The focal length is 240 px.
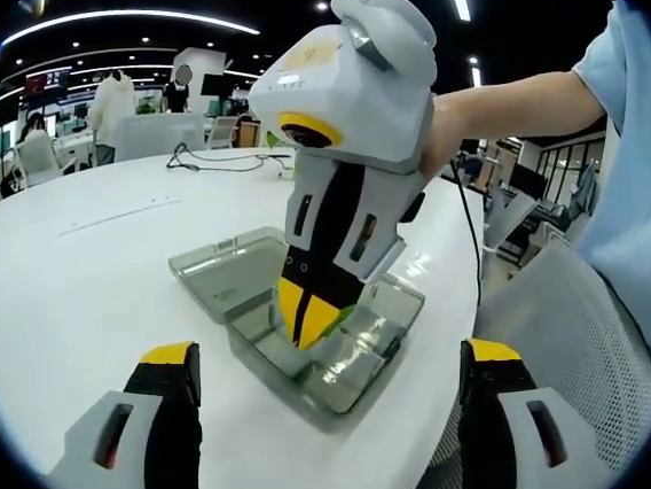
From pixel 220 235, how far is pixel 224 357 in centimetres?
22.2

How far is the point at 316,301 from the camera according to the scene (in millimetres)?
139

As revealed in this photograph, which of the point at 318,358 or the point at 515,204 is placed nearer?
the point at 318,358

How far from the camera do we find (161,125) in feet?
2.720

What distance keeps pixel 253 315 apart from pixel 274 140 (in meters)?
0.549

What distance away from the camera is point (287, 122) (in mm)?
84

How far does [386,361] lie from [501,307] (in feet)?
0.725

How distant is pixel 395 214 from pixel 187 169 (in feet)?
2.502

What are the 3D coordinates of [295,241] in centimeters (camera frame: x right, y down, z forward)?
(-1.9, -0.2, 15.1)

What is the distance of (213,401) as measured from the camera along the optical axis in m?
0.142

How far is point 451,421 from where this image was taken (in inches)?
6.02

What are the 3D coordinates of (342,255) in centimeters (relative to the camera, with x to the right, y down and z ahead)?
(0.9, 0.6, 13.4)

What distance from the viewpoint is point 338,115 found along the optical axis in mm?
73

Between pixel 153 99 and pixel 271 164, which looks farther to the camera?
pixel 153 99

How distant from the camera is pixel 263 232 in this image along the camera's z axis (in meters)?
0.333

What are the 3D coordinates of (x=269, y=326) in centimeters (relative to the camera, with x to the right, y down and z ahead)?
(-5.4, 7.9, 22.0)

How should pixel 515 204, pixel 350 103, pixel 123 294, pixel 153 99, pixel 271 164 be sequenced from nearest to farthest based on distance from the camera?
pixel 350 103 < pixel 123 294 < pixel 271 164 < pixel 515 204 < pixel 153 99

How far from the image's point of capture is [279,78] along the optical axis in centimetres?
7.5

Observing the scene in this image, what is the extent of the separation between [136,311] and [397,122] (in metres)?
0.275

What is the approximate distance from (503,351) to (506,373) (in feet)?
0.057

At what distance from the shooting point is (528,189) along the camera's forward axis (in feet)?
8.142

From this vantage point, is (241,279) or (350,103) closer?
(350,103)

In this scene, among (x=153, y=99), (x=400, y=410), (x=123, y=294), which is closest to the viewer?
(x=400, y=410)
